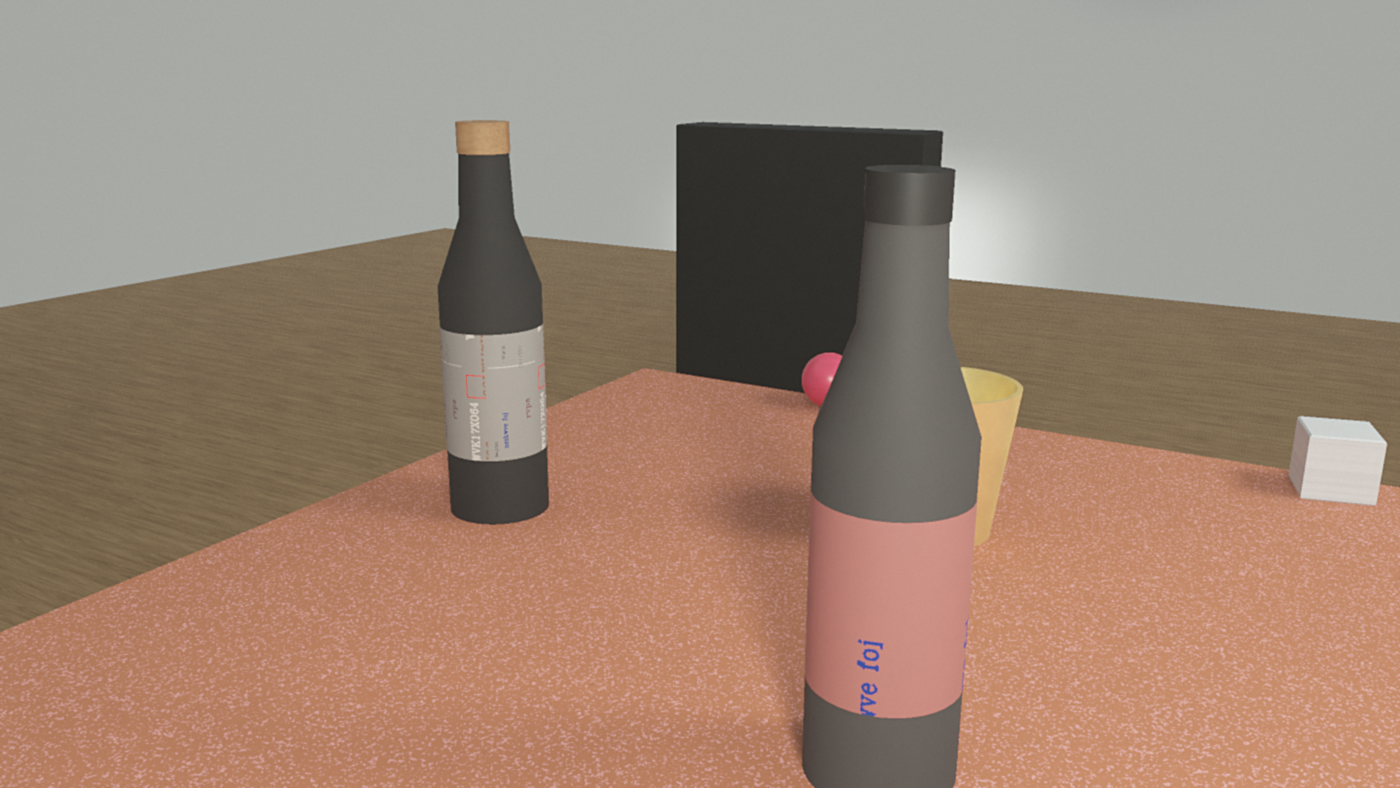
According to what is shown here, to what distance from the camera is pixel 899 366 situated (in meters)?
0.392

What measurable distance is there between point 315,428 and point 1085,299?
10.462 feet

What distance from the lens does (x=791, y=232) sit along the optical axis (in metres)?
3.124

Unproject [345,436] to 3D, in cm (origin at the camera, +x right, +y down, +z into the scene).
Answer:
(-93.9, 11.3, 309.2)

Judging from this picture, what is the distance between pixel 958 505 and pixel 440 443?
274.7 centimetres

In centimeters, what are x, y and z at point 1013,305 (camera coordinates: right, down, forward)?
(127.4, -36.0, 474.4)

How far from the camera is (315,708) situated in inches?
19.54

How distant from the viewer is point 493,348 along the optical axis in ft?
2.168

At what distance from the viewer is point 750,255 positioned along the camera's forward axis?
320.3 centimetres

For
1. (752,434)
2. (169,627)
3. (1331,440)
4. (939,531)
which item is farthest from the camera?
(752,434)

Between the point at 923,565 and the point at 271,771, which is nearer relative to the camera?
the point at 923,565

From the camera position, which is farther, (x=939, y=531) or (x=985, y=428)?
(x=985, y=428)

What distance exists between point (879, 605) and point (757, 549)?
0.253m

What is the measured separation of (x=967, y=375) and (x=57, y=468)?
2.765 m

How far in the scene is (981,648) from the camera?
54.9cm

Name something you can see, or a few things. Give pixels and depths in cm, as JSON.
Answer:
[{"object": "bottle", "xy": [892, 510], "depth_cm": 39.6}]

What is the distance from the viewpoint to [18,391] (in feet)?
11.443

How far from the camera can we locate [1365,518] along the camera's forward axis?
0.705 meters
